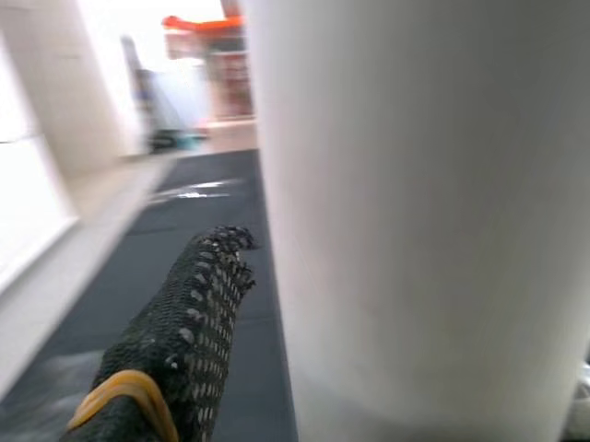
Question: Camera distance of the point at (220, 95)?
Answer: Estimated at 98.0 cm.

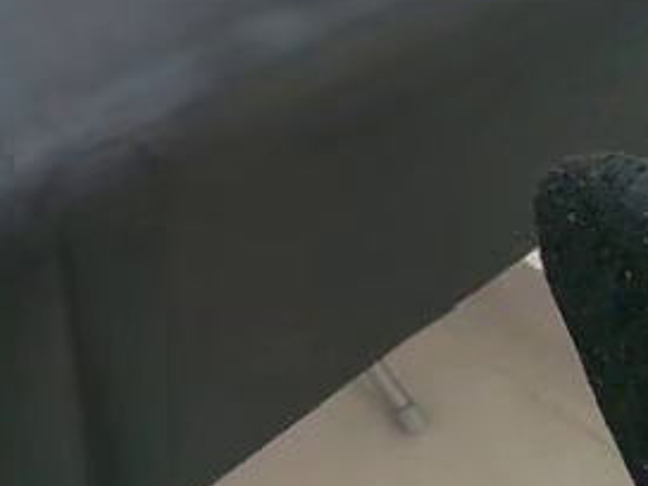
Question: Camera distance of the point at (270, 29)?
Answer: Estimated at 22.0 cm.

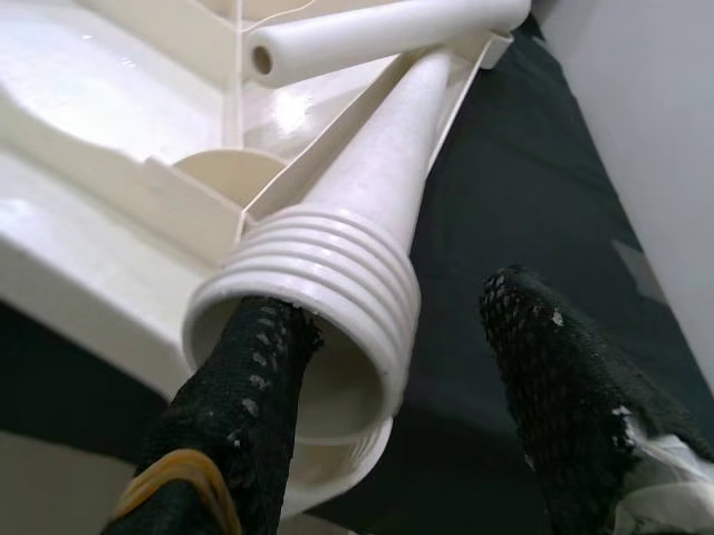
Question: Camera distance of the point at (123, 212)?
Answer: Estimated at 16.0 cm.

